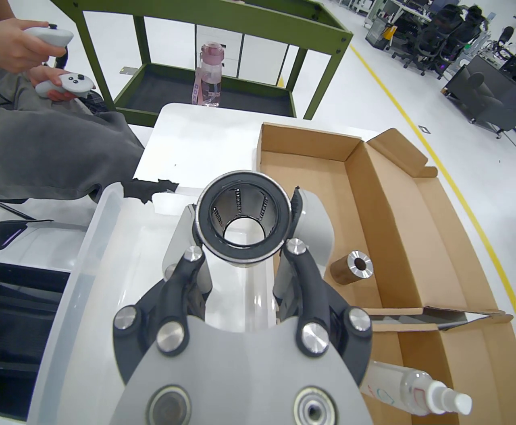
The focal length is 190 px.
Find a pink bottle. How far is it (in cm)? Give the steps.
Location: (209, 76)
Opposite edges: (196, 72), (221, 75)
Span in pixels = sqrt((221 - 196)**2 + (75 - 72)**2) = 25 px
Real span ~ 9.4 cm
Depth = focal length * real span / span in pixels = 190 * 9.4 / 25 = 71.4 cm
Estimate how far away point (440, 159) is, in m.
1.627
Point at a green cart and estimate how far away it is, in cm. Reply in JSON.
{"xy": [226, 24], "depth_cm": 42.2}
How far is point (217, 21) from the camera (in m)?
0.417
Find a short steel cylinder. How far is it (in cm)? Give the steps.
Location: (350, 267)
Opposite edges: (330, 274), (371, 261)
Span in pixels = sqrt((371 - 330)**2 + (274 - 261)**2) = 43 px
Real span ~ 6.2 cm
Depth = focal length * real span / span in pixels = 190 * 6.2 / 43 = 27.4 cm
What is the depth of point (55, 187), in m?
0.380
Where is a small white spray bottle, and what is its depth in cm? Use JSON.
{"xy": [407, 392], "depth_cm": 15.6}
